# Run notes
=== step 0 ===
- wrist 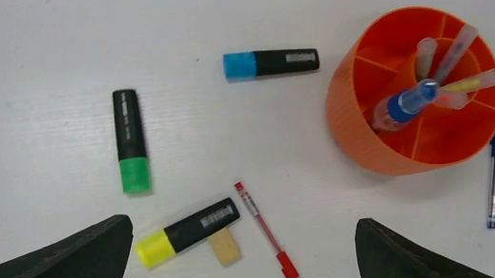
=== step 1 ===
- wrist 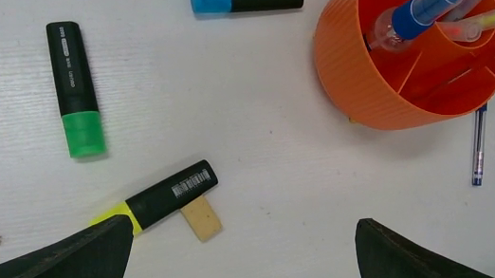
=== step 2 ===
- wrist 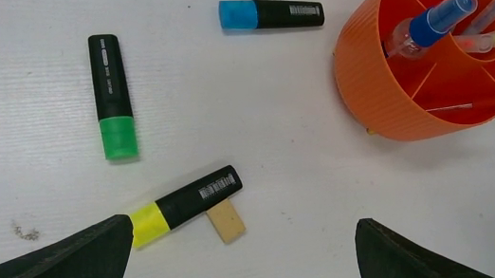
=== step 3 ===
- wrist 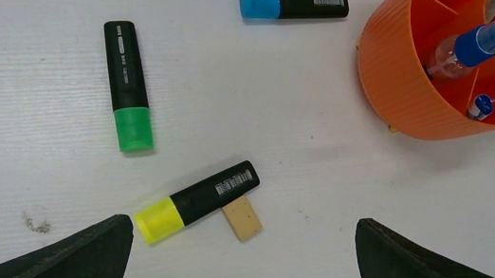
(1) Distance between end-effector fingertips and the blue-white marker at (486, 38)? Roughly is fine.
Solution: 20 cm.
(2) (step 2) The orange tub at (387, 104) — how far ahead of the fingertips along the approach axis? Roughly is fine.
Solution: 16 cm.
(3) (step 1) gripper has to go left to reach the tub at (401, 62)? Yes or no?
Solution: No.
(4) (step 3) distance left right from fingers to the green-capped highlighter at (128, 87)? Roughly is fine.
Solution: 9 cm to the left.
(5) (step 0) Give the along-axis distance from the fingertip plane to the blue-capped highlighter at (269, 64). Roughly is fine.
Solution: 26 cm.
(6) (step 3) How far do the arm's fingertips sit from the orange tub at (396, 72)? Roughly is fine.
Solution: 21 cm.
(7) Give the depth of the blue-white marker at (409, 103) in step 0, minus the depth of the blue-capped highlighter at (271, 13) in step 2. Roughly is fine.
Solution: -8 cm.
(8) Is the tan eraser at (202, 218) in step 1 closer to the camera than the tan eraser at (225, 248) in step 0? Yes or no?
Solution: Yes.
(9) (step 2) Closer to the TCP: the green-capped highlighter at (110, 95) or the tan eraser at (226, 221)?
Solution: The tan eraser.
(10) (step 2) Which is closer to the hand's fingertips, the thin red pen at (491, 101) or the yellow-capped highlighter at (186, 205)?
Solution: The yellow-capped highlighter.
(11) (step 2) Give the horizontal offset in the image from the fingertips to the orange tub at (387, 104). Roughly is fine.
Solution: 11 cm to the right.
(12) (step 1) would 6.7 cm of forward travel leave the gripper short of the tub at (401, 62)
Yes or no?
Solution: Yes.
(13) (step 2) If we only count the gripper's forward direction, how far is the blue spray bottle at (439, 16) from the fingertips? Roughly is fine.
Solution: 16 cm.
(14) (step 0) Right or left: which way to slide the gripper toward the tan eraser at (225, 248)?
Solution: Left.
